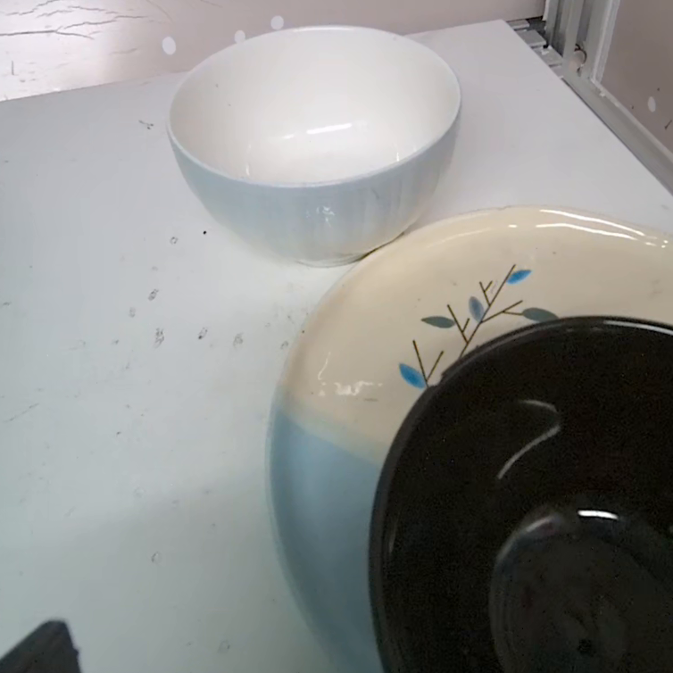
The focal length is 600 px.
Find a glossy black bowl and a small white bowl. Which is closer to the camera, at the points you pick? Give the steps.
Glossy black bowl: at (622, 488), depth ≈ 16.8 cm
Small white bowl: at (313, 120), depth ≈ 31.2 cm
Depths: 16.8 < 31.2
Answer: glossy black bowl
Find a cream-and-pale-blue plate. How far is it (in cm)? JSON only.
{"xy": [503, 269], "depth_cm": 25.9}
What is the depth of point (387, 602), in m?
0.117
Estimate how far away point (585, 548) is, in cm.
16.4
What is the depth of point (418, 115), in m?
0.289
